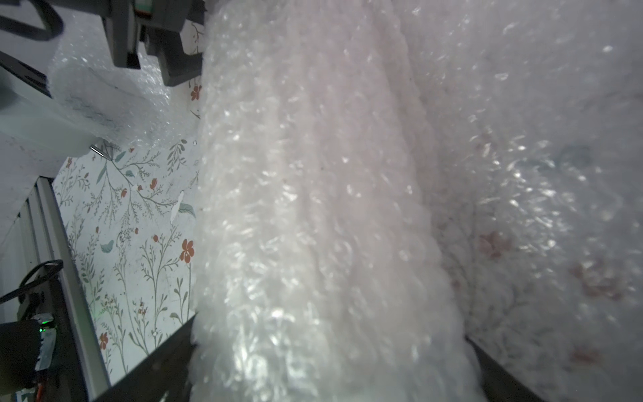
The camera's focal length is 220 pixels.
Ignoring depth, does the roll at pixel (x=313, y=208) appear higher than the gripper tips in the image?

yes

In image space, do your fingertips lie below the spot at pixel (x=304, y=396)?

no

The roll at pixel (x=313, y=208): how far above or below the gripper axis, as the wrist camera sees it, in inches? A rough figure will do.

2 up

